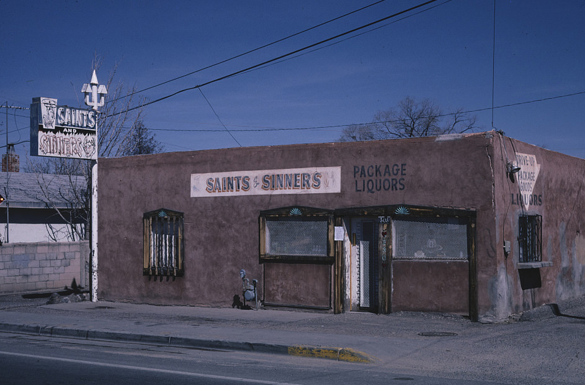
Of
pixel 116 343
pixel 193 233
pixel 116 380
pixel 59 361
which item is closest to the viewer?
pixel 116 380

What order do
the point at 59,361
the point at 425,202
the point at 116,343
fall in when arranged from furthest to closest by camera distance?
the point at 425,202 → the point at 116,343 → the point at 59,361

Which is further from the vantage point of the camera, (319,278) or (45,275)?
(45,275)

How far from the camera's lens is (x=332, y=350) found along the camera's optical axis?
10031 millimetres

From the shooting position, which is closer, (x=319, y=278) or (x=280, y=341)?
(x=280, y=341)

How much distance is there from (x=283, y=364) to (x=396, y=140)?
641cm

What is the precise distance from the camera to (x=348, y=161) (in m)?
14.7

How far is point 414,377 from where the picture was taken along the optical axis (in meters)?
8.32

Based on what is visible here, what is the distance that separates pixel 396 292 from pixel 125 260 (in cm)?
786

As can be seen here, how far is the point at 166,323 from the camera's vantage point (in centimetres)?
1339

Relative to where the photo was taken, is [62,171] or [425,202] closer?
[425,202]

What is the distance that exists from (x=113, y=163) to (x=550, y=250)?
1177cm

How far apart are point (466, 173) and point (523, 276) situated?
2.93m

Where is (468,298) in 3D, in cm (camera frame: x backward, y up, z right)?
(-1336, -219, 362)

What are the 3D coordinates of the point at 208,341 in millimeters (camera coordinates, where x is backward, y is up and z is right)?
(-11156, -2569, -1453)

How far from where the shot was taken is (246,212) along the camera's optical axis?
16.0m

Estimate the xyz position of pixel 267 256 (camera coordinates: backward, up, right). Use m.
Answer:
(-15.62, -1.53, -0.61)

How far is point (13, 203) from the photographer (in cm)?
2461

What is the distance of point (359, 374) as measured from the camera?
8609mm

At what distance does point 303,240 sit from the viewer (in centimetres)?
1538

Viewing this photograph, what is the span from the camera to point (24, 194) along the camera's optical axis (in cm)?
2600

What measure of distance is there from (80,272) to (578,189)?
1571 centimetres

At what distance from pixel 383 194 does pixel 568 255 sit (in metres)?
6.13
